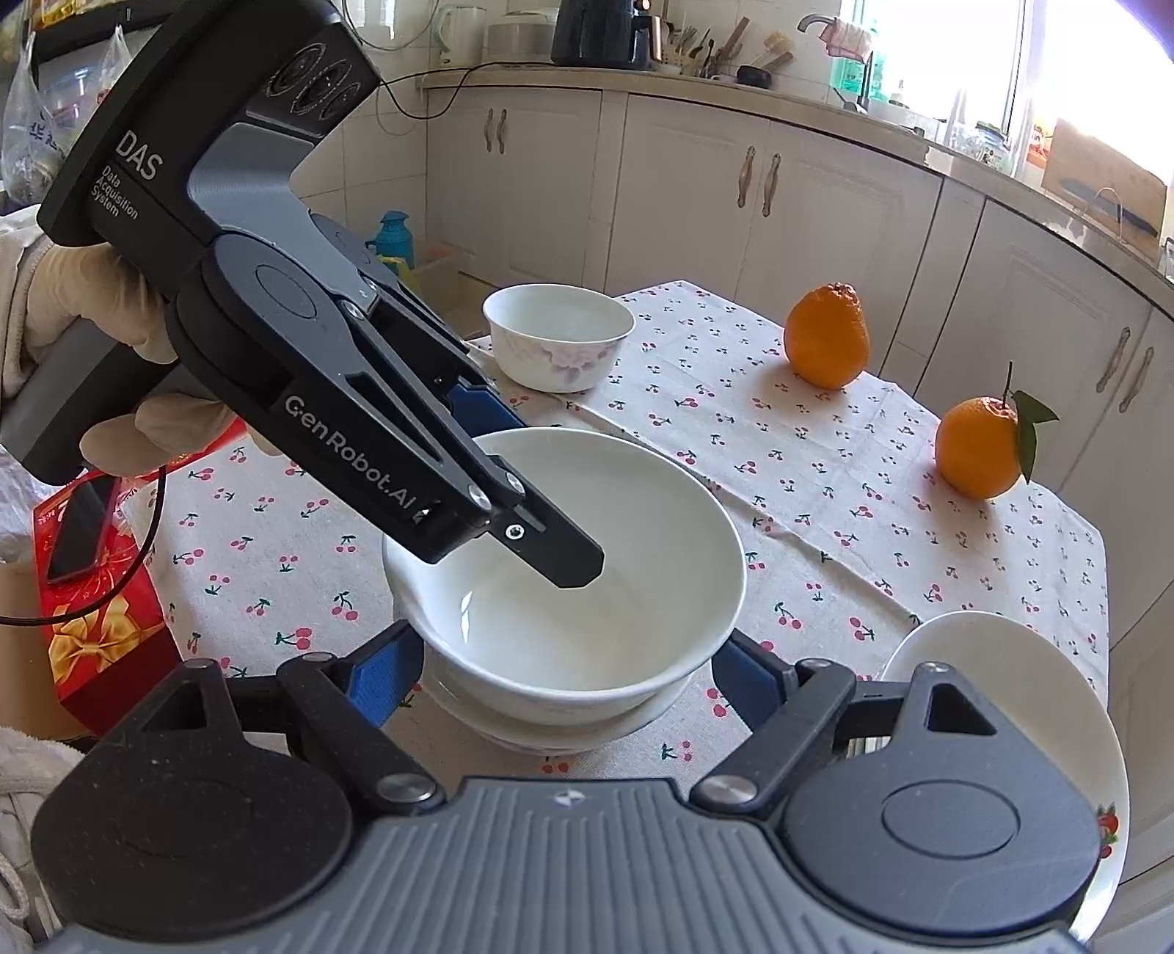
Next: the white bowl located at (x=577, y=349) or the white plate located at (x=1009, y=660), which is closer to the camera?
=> white plate
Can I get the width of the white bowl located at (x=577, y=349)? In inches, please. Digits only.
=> 3.5
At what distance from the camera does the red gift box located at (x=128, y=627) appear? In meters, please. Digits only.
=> 0.344
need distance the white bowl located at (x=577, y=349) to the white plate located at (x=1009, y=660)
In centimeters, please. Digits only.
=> 31.9
